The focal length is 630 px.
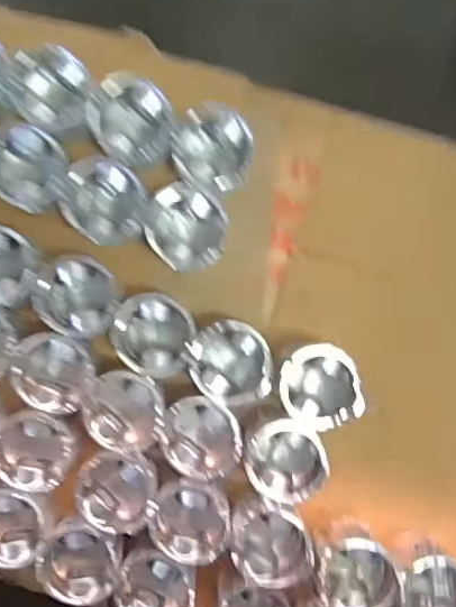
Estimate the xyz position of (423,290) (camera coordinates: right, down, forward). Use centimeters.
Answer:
(25.8, -1.6, 87.7)

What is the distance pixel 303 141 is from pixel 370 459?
419 mm

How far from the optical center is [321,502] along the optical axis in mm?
822

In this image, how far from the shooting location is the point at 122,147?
2.385 feet

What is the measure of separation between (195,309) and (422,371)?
31.6 centimetres

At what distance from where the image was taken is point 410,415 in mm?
860

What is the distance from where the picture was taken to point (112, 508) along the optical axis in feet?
2.413

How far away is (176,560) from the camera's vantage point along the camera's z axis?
2.339ft

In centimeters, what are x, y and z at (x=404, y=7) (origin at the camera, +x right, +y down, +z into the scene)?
(28.8, -49.3, 110.0)

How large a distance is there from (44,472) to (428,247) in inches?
22.65

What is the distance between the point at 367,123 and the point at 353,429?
400 millimetres

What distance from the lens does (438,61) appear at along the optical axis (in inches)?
45.11

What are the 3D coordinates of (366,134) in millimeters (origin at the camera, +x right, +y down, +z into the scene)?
(175, -218, 844)

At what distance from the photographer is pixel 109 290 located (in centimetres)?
73.2

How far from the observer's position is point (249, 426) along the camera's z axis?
779mm

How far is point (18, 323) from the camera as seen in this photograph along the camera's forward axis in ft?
2.612
